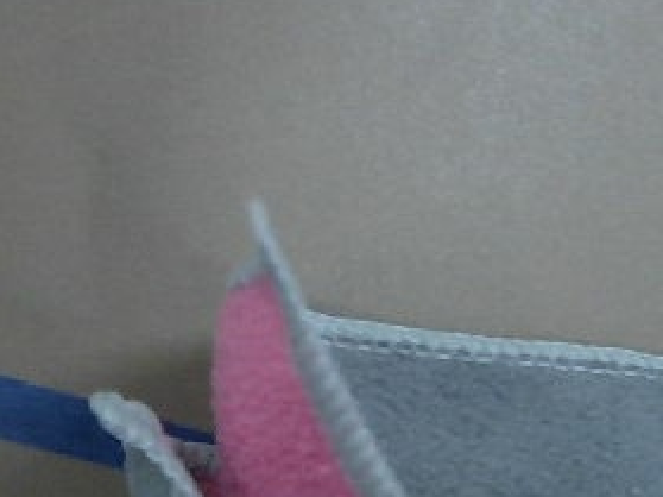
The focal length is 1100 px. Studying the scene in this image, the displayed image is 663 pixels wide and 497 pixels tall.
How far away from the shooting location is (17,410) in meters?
0.188

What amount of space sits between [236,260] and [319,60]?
0.143 feet

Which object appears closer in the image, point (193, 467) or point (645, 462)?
point (193, 467)

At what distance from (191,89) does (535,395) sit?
0.293 ft

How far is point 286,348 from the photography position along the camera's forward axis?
189mm

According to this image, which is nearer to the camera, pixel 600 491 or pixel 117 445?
pixel 117 445

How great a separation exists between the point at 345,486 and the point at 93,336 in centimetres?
5.2

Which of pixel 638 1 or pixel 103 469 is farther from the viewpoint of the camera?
pixel 638 1

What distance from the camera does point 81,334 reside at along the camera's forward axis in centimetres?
19.4

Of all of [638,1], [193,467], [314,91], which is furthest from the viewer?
[638,1]

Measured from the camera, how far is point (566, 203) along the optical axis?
233 mm

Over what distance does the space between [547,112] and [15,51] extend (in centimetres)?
10.6

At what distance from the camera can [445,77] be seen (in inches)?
8.98

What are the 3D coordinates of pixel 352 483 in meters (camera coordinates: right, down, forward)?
(0.003, 0.039, 0.178)

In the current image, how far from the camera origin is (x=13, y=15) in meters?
0.201

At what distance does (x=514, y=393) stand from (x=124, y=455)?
77mm

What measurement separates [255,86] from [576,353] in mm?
83

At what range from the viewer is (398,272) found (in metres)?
0.216

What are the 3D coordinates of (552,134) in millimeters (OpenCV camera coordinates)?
(47, -24, 235)

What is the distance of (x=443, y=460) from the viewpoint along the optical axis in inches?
8.22

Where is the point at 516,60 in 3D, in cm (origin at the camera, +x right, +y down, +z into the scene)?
(3.9, -3.9, 23.5)

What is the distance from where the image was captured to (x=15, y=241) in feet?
0.636

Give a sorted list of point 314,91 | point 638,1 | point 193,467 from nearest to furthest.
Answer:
point 193,467 < point 314,91 < point 638,1
